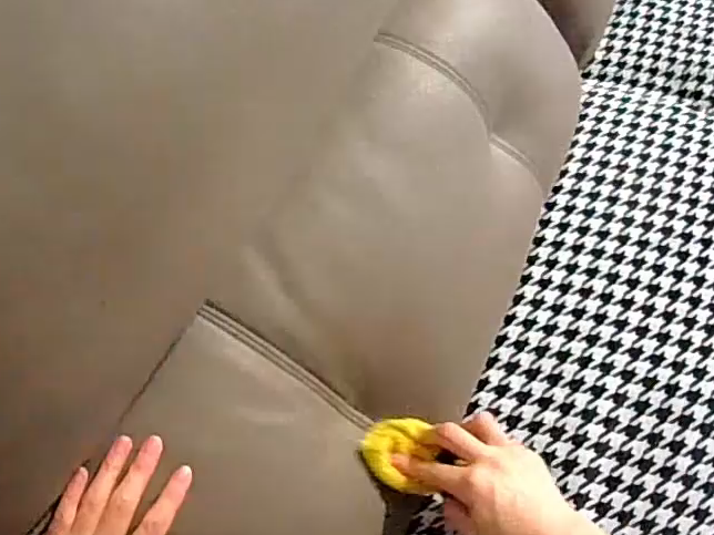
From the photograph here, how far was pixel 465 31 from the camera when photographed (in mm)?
634

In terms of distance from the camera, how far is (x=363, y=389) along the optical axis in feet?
1.77

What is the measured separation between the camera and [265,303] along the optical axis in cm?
49.8

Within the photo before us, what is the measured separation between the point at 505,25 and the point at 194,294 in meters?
0.44

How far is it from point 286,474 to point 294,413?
5.1 cm

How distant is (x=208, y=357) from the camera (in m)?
0.48

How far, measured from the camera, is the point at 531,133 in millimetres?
674

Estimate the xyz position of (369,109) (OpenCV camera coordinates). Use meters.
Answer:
(0.012, -0.128, 0.546)

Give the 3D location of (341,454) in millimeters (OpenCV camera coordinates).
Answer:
(-11, 148, 529)

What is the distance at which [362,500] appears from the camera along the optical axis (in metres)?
0.54

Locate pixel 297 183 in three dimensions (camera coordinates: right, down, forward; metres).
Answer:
(-0.043, -0.063, 0.508)

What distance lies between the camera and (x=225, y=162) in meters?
0.47

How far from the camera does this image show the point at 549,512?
46.7 cm

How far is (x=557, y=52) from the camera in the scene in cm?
73.5
